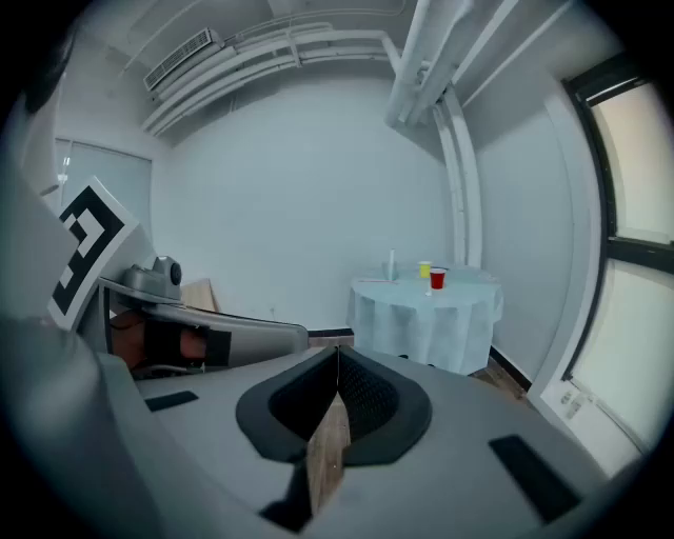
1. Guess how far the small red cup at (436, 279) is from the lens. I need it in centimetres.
about 60.9 centimetres
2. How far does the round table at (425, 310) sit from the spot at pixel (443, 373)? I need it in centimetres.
about 49.5 centimetres
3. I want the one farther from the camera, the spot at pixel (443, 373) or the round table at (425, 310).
the round table at (425, 310)
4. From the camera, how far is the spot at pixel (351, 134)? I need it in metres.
about 1.176 metres
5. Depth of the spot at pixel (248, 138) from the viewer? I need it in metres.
about 1.209 metres
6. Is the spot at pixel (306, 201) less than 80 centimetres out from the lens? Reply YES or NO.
NO
